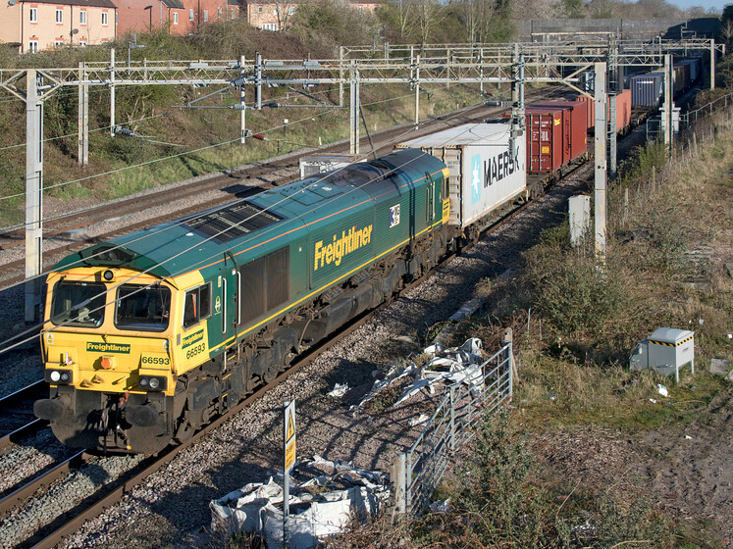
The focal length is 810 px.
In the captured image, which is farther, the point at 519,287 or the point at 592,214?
the point at 592,214

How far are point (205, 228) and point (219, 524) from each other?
197 inches

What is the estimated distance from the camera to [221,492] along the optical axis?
33.5 ft

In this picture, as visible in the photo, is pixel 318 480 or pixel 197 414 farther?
pixel 197 414

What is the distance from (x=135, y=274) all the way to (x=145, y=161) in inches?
1108

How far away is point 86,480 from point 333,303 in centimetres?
621

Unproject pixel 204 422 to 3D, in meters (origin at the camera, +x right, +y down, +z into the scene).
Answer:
(-2.35, 2.15, 11.73)

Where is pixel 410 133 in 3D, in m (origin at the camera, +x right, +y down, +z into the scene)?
(2.61, -8.32, 47.69)

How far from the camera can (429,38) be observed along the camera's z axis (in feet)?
256

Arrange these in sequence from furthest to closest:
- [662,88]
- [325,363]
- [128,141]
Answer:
[662,88] > [128,141] > [325,363]

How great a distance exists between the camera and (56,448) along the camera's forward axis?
11700 millimetres

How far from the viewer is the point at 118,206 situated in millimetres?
29635

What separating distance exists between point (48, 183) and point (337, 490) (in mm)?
26370

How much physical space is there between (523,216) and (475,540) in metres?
21.3

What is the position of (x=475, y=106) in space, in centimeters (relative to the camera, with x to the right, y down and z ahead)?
(865, -1337, 6413)

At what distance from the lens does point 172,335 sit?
1037cm

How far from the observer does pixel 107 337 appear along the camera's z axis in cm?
1058

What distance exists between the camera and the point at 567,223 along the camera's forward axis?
856 inches

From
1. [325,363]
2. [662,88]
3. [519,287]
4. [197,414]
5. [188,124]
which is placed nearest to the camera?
[197,414]

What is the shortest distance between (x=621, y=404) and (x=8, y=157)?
2824cm

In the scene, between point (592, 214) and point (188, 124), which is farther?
point (188, 124)

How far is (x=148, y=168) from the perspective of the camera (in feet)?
120

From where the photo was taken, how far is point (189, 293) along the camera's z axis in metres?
10.8
